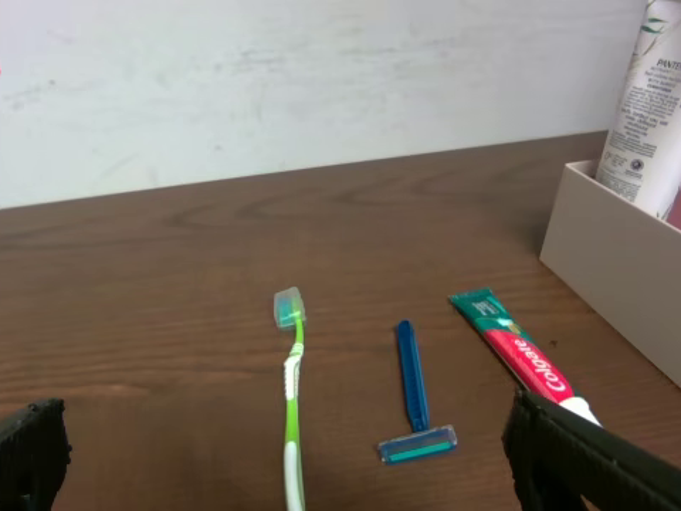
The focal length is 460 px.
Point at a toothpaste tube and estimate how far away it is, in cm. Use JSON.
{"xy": [477, 304], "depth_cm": 35.1}
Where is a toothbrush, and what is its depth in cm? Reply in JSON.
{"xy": [288, 300], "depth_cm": 37.3}
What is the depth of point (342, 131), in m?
0.605
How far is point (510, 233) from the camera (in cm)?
45.4
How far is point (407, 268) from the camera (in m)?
0.417
